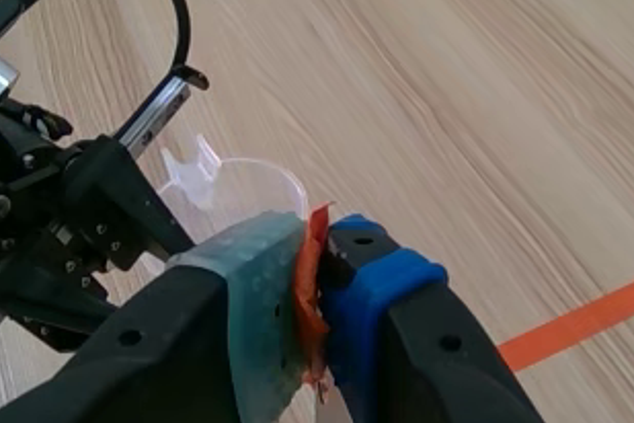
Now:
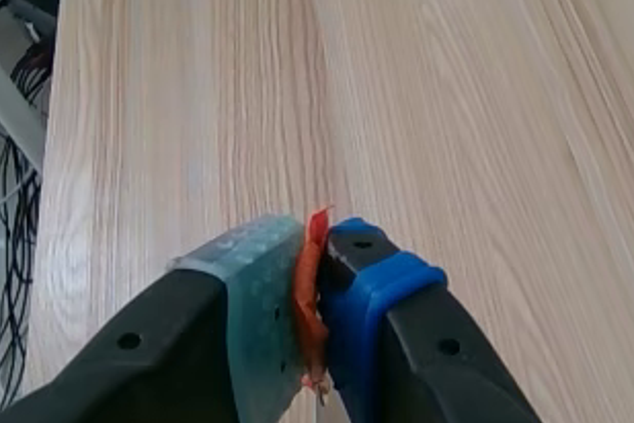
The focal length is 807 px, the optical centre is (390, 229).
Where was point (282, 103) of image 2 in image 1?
[87, 36]
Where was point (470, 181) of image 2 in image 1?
[242, 58]
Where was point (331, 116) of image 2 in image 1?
[128, 37]
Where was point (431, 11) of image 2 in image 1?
out of view
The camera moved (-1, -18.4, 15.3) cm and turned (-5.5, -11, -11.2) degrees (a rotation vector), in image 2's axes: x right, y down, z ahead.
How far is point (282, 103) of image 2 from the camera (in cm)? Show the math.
Match in image 1: (87, 36)
Lens distortion: small
With the camera's turn undone = (87, 36) rotated by (5.5, 11, 11.2) degrees = (296, -77)
Disparity in y = -77 - 103 = -180 px
Pixels from centre = -77 - 229 = -306 px
Depth = (focal length * move down - pixels from centre * move ahead) / disparity = (807 * (-18.4) - (-306) * 15.3) / (-180) = (-14848.8 - (-4681.8)) / (-180) = -10167 / (-180) = 56.5 cm
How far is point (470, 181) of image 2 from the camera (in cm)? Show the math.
Match in image 1: (242, 58)
Lens distortion: small
With the camera's turn undone = (242, 58) rotated by (5.5, 11, 11.2) degrees = (440, -33)
Disparity in y = -33 - 181 = -214 px
Pixels from centre = -33 - 229 = -262 px
Depth = (focal length * move down - pixels from centre * move ahead) / disparity = (807 * (-18.4) - (-262) * 15.3) / (-214) = (-14848.8 - (-4008.6)) / (-214) = -10840.2 / (-214) = 50.7 cm
